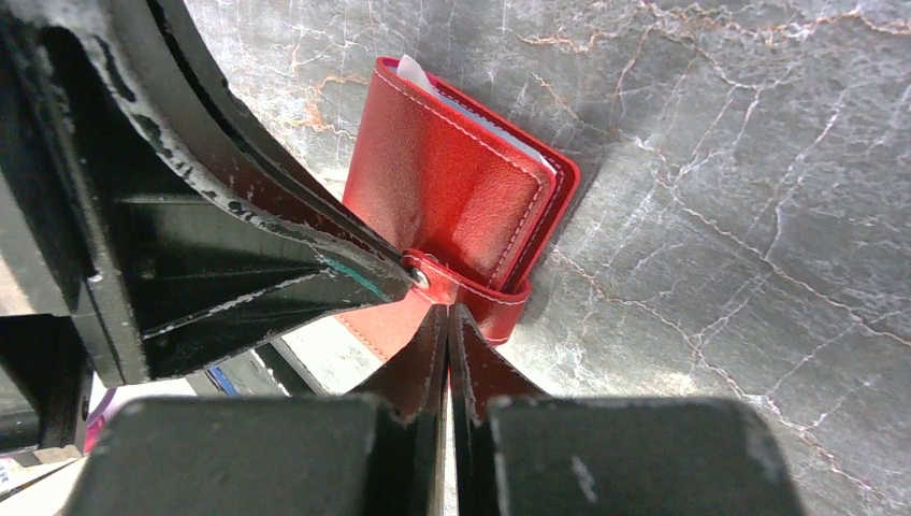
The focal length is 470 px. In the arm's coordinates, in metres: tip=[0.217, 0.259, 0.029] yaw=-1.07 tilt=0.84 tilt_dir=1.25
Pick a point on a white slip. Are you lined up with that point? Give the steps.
White slip: at (411, 69)
Where the gripper would land, going straight down: (488, 292)
Gap right in the picture ~ -0.020 m
Gap up in the picture ~ 0.075 m
Picture right, in the arm's axes = (cos(yaw), sin(yaw)) = (cos(-1.07), sin(-1.07)) = (0.480, -0.877)
Picture up, in the arm's axes = (-sin(yaw), cos(yaw)) = (0.877, 0.480)
Move = gap right * picture right + gap up * picture up = -0.020 * (0.480, -0.877) + 0.075 * (0.877, 0.480) = (0.056, 0.054) m
New position = tip + move = (0.217, 0.259) + (0.056, 0.054) = (0.273, 0.313) m
Length of the move = sqrt(0.056**2 + 0.054**2) = 0.078 m
Lined up (within 0.02 m)? 0.078 >= 0.02, so no
